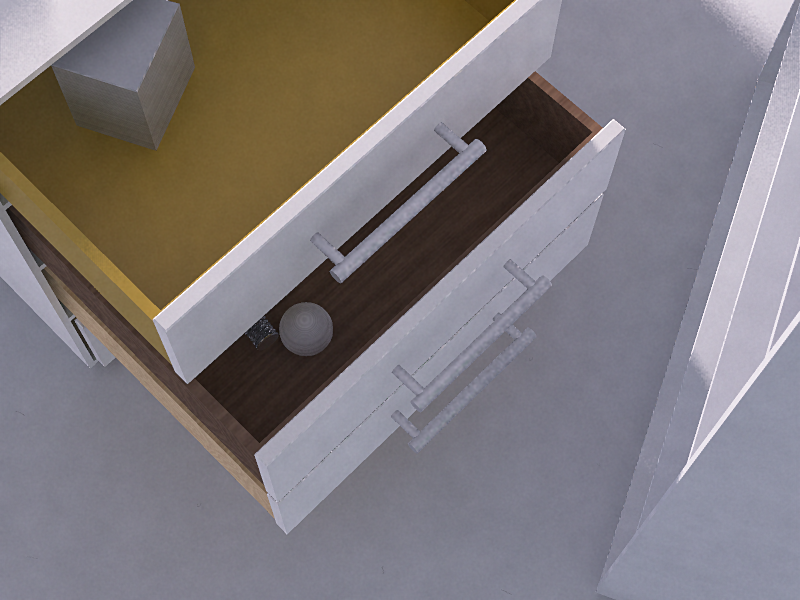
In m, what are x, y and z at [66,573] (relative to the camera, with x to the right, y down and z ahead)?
(-0.288, 0.236, 1.220)

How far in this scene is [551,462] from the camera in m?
1.260

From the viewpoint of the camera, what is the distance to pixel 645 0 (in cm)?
144.1

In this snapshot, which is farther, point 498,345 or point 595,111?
point 595,111

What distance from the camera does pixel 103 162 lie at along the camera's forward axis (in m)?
0.993

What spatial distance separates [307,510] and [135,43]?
39.3cm

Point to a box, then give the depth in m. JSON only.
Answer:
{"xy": [129, 73], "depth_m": 0.925}

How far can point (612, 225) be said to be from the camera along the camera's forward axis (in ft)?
4.419

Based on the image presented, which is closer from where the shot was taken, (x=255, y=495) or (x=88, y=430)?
(x=255, y=495)

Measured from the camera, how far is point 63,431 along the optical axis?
126.7cm

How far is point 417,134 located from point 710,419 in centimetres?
26.4

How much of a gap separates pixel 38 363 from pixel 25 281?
0.142 m

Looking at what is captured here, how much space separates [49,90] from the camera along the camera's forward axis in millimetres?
1015

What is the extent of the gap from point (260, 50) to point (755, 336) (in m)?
0.410

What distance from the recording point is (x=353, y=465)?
3.683 feet

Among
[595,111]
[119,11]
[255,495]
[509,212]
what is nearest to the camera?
[119,11]

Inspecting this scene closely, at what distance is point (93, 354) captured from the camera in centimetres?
128.8

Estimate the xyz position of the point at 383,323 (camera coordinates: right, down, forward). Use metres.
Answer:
(-0.012, 0.018, 1.066)
